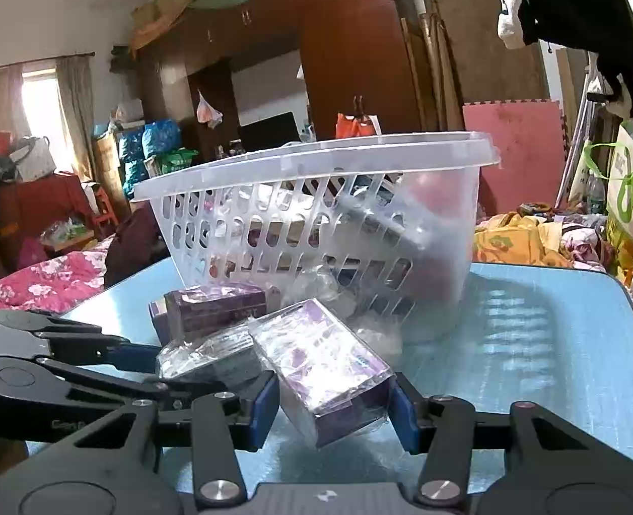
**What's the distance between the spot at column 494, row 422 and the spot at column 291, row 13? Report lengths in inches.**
Straight line: 115.1 inches.

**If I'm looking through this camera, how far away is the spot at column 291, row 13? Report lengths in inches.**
Estimated at 92.3 inches.

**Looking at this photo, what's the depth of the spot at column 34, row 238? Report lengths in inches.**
I'd say 95.0 inches.

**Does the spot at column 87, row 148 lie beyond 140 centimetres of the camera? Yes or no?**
Yes

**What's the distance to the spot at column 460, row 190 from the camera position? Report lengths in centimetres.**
Depth: 20.3 centimetres.

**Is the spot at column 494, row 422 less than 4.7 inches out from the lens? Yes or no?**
Yes

